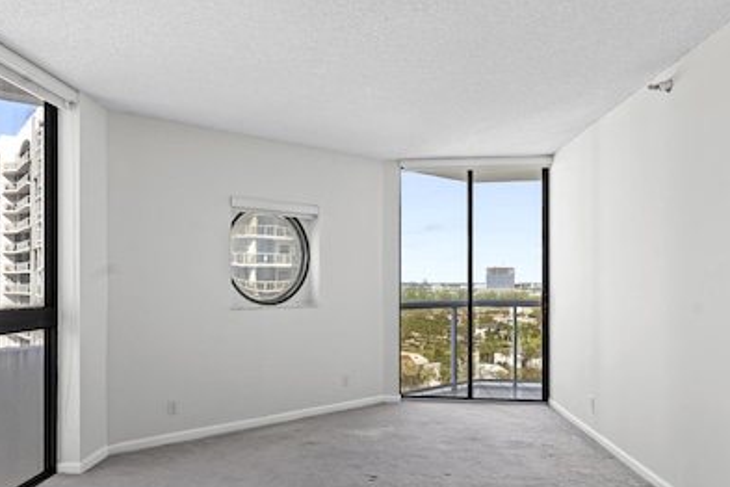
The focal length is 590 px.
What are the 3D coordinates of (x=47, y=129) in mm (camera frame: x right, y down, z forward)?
(-1921, -686, 3429)

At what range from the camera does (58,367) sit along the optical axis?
11.1 ft

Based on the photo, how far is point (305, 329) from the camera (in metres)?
4.96

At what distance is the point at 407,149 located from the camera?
5.21 metres

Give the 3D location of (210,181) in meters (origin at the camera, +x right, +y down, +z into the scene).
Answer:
(-1.19, -0.47, 4.42)

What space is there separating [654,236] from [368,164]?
8.87 feet

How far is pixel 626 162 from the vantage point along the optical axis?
3872 mm

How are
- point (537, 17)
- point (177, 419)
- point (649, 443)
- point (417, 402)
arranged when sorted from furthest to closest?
point (417, 402)
point (177, 419)
point (649, 443)
point (537, 17)

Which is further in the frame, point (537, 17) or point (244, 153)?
point (244, 153)

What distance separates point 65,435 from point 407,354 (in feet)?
10.6

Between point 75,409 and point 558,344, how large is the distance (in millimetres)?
3922

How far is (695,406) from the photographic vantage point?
2.98 m

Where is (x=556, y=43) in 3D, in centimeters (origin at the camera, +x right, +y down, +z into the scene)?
(90, -95, 297)

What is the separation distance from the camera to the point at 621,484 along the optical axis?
335 cm

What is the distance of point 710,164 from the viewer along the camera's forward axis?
2.91 metres

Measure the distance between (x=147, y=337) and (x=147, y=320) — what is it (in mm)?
118

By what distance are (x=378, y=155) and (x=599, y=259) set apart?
210 cm

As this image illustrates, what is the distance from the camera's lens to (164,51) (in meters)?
2.92

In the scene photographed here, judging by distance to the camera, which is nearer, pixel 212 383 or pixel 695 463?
pixel 695 463

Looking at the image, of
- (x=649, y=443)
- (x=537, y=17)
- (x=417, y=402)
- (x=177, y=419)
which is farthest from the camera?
(x=417, y=402)

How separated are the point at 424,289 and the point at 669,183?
2761 millimetres

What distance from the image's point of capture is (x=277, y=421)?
15.3ft

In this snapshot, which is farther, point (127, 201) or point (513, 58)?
point (127, 201)
